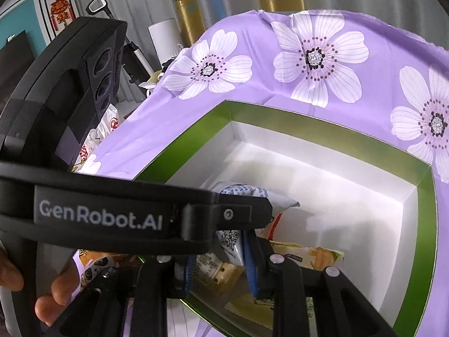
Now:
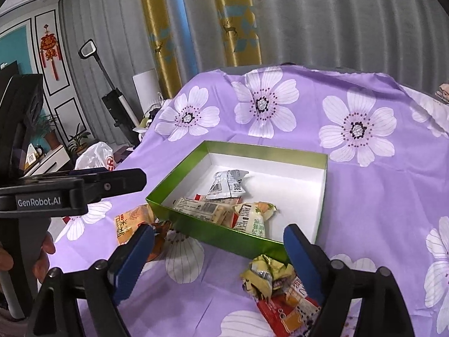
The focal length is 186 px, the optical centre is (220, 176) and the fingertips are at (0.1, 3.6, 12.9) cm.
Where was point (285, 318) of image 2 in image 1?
out of view
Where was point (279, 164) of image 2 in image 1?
[349, 159]
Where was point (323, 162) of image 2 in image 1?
[424, 175]
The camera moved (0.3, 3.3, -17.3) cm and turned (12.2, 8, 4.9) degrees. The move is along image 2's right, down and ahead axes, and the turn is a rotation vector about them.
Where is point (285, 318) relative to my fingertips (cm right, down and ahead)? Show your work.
Same point in image 1: out of view, so can't triangulate
Estimated depth ≈ 15.4 cm
Right of the camera ≈ 7.2 cm
Down from the camera ≈ 16.0 cm
Offset = (right, down, depth) - fingertips = (7.2, 16.0, 15.4) - (0.1, 3.6, 12.9) = (7.1, 12.4, 2.5) cm
Between the fingers? no
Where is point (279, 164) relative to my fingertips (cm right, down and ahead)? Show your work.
Same point in image 1: (349, 159)
Lens distortion: too large to triangulate
Estimated depth ≈ 36.1 cm
Right of the camera ≈ 11.7 cm
Down from the camera ≈ -2.4 cm
Offset = (right, down, depth) - fingertips = (11.7, -2.4, 36.1) - (0.1, 3.6, 12.9) = (11.6, -6.0, 23.2) cm
Between the fingers? no
